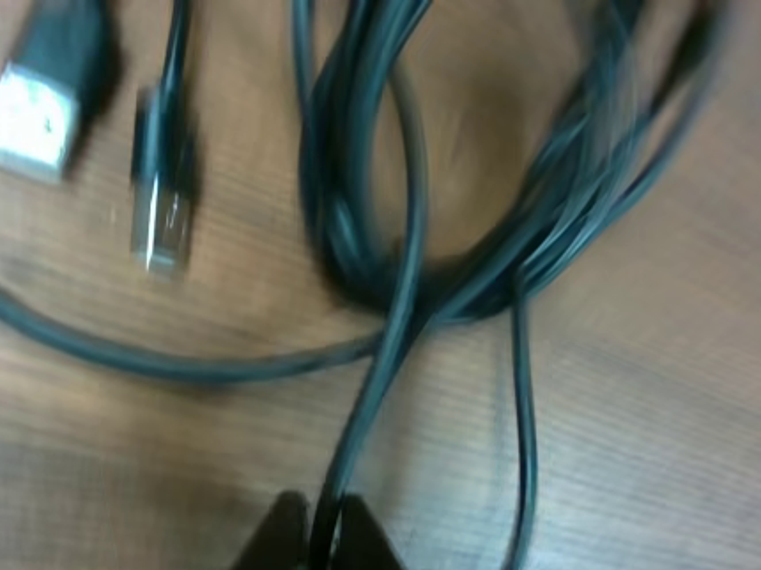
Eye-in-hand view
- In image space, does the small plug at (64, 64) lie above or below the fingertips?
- In the camera image, the small plug at (64, 64) is above the fingertips.
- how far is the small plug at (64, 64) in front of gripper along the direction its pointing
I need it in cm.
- 4.0 centimetres from the fingertips.
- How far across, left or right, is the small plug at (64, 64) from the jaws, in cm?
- Should be 4.6 centimetres left.
